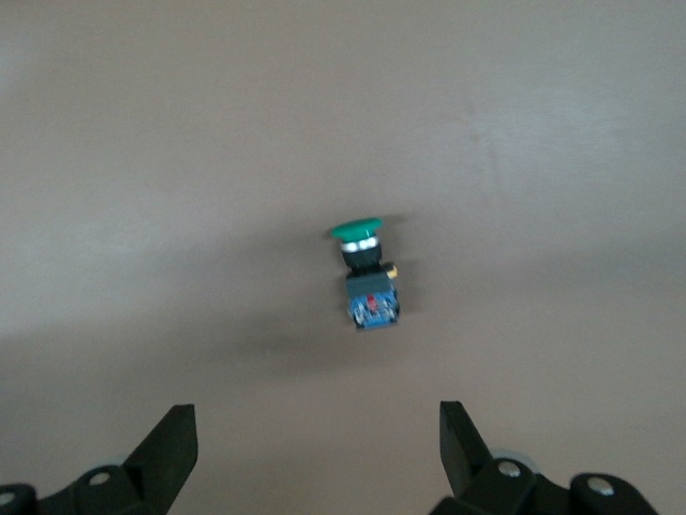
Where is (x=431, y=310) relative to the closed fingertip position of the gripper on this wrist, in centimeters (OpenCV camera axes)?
(7.8, -1.9, 16.3)

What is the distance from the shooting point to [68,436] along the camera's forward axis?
1.294 feet

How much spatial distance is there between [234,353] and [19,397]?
0.225 m

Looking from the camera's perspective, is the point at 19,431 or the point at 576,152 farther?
the point at 19,431

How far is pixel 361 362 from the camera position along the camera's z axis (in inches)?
13.46

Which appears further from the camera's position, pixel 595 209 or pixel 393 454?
pixel 393 454

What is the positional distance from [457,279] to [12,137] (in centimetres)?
39.4

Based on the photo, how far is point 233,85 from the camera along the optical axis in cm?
32.1

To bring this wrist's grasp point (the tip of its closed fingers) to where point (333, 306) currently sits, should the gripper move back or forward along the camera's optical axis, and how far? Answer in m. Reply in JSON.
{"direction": "forward", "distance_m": 0.174}

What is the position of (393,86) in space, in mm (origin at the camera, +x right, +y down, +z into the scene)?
(35, -127, 304)

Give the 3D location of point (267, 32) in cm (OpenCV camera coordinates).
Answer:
(-5.9, -17.1, 31.1)

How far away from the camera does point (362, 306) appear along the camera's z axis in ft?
0.988

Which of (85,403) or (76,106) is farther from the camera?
(85,403)

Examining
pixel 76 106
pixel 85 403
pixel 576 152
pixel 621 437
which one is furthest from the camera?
pixel 85 403

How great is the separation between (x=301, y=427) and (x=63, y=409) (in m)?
0.232

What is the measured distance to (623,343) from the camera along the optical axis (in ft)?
1.016

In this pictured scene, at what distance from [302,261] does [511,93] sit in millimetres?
198

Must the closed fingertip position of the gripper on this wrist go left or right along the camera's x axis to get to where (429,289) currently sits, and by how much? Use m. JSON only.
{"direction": "right", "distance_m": 0.076}

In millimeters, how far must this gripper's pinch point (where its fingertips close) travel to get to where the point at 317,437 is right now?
216

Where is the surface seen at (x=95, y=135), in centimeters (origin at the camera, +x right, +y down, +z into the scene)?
(-20.9, -10.3, 34.4)

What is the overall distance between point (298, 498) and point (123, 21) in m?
0.427

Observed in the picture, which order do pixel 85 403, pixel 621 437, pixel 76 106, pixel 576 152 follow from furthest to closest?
pixel 85 403, pixel 76 106, pixel 621 437, pixel 576 152

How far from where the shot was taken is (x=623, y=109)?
0.285 metres

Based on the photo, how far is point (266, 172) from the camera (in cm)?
32.8

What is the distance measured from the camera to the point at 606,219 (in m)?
0.298

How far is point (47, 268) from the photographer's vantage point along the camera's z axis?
369 mm
